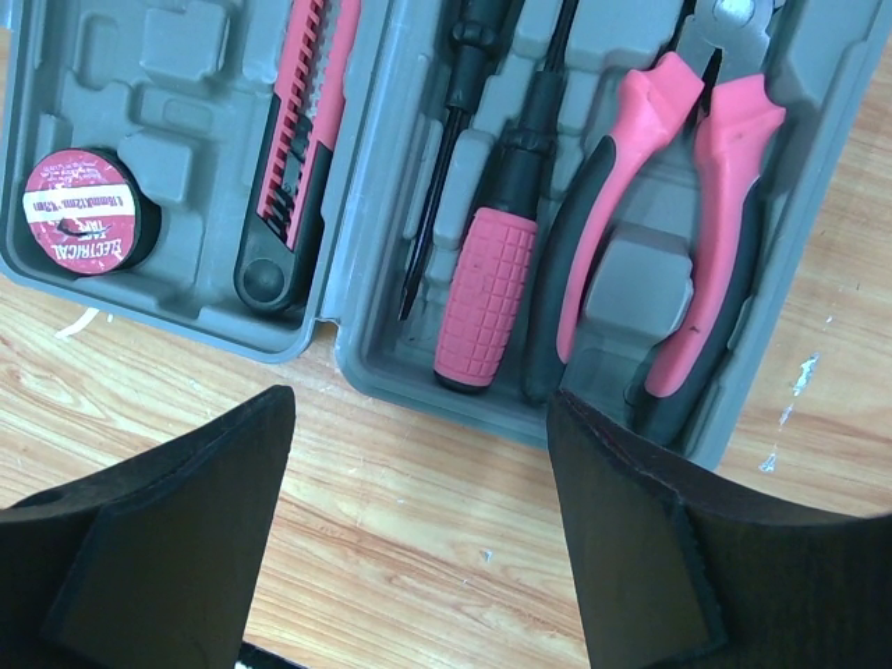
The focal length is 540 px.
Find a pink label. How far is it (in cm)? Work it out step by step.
Pixel: (78, 205)
Endpoints: (61, 151), (101, 273)
Size in pixels = sqrt((101 - 61)^2 + (273 - 151)^2) = 128 px
Physical size: about 4.2 cm
Depth = focal length * physical size / size in pixels = 540 * 4.2 / 128 = 17.7 cm
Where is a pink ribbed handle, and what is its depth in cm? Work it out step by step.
Pixel: (494, 261)
Endpoints: (460, 384), (508, 213)
Size in pixels = sqrt((508 - 460)^2 + (384 - 213)^2) = 178 px
Physical size: about 5.3 cm
Depth = focal length * physical size / size in pixels = 540 * 5.3 / 178 = 16.1 cm
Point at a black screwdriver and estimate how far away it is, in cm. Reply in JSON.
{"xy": [475, 34], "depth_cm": 15.5}
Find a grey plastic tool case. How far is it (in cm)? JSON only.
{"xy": [181, 105], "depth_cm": 18.5}
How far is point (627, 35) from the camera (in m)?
0.15
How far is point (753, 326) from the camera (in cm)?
15.0
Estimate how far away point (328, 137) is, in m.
0.17
